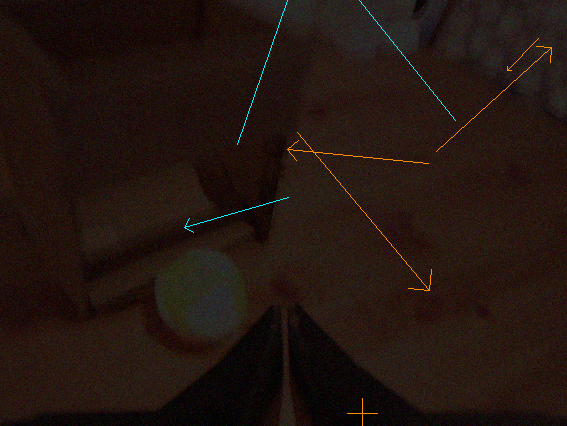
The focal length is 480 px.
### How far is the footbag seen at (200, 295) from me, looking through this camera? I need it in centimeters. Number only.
28.8

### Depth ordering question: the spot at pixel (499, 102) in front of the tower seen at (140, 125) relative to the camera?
nope

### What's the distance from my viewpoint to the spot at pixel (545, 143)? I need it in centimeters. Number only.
59.9

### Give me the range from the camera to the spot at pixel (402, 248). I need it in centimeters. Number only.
40.6

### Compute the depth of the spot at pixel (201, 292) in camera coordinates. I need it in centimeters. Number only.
28.9

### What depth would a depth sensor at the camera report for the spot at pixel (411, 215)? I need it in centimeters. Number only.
44.4

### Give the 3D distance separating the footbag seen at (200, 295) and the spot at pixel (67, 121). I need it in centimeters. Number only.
12.7

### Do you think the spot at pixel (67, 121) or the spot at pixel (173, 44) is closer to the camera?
spot at pixel (67, 121)

